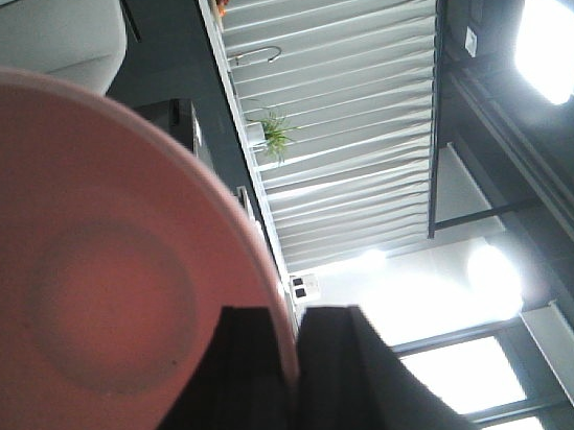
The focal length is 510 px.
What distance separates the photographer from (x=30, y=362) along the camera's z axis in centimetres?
15.9

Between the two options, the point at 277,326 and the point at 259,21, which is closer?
the point at 277,326

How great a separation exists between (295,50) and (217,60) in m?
0.47

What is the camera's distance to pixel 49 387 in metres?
0.16

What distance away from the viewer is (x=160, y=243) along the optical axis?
0.504 ft

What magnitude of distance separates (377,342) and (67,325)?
11.1cm

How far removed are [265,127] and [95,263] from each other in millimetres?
3196

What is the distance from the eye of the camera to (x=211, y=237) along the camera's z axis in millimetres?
142

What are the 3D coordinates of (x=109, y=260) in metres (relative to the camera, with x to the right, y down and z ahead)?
(-0.054, 0.014, 0.157)

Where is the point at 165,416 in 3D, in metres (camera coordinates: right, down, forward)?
(-0.018, 0.030, 0.076)

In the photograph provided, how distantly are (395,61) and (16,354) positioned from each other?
3283 millimetres

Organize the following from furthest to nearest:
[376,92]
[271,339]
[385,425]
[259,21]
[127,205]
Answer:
[376,92] > [259,21] > [127,205] > [271,339] > [385,425]

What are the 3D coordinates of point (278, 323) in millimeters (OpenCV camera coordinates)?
(-2, 20, 96)

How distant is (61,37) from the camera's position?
37.42 inches

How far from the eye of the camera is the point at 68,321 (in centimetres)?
16.1

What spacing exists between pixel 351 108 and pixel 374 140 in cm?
31.9

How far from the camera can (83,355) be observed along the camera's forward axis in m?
0.16

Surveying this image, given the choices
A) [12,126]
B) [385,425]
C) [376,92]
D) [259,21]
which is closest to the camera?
[385,425]

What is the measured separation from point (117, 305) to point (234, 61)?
301.2cm

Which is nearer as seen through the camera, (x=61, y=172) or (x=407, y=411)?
(x=407, y=411)

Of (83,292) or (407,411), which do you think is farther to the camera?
(83,292)

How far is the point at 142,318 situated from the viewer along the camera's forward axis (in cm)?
16.0

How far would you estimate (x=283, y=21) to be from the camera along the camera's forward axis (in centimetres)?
291.9
